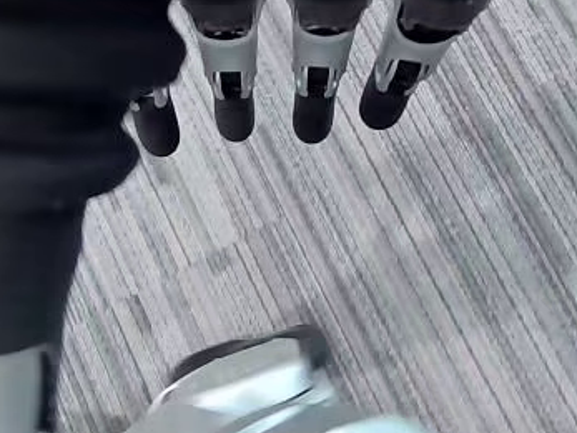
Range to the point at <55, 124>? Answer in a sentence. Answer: The point at <55, 124> has a depth from the camera of 2.0 inches.
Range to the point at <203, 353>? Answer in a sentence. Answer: The point at <203, 353> has a depth from the camera of 23.7 inches.
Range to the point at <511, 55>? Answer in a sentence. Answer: The point at <511, 55> has a depth from the camera of 24.5 inches.
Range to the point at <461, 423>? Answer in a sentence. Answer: The point at <461, 423> has a depth from the camera of 22.1 inches.
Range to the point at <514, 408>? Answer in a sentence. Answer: The point at <514, 408> has a depth from the camera of 22.1 inches.
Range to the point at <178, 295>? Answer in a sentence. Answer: The point at <178, 295> has a depth from the camera of 24.2 inches.
